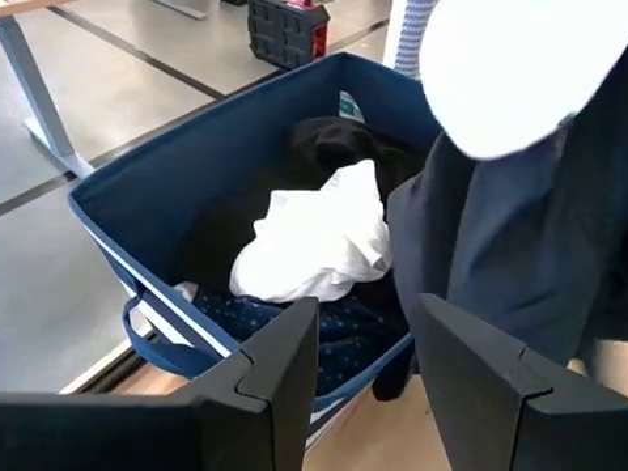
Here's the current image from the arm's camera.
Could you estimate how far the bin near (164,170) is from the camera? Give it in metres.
0.42 metres.
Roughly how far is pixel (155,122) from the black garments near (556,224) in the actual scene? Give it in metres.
2.38 metres.
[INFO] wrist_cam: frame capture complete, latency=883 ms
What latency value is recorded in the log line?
883 ms
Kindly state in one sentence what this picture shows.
The picture shows a gripper's view of a blue fabric bin containing dark and white cloth items, with more dark fabric to the right.
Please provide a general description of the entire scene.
A dark blue fabric bin holding dark and white cloth items stands on a light wood-toned surface, with the black jaws of a gripper in the foreground. Dark fabric and a white shape fill the right side of the view. Behind the bin are a grey floor with dark lines, a metal table leg and a black and red crate.
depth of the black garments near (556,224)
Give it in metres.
0.19 metres.
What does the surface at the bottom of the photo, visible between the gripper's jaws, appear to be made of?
It appears to be made of light-coloured wood or a wood-like material.
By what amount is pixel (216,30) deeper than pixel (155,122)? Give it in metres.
0.88 metres.
